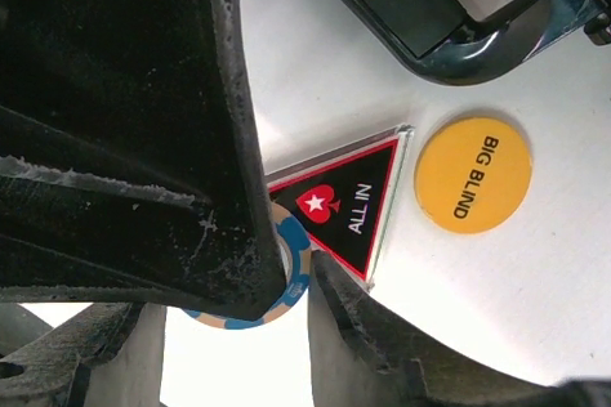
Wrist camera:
Hey, how wide's the yellow BIG BLIND button located at (475, 170)? Use millimeters. No need to be exact. Reply in plain English. I'd estimate 47mm.
depth of the yellow BIG BLIND button located at (475, 170)
Use millimeters. No need to be exact. Reply in plain English. About 220mm.
What distance is there between the yellow BIG BLIND button located at (475, 170) and the poker chip located at (291, 236)? Use millimeters. No need to be exact. Reply in plain English. Straight line: 109mm.
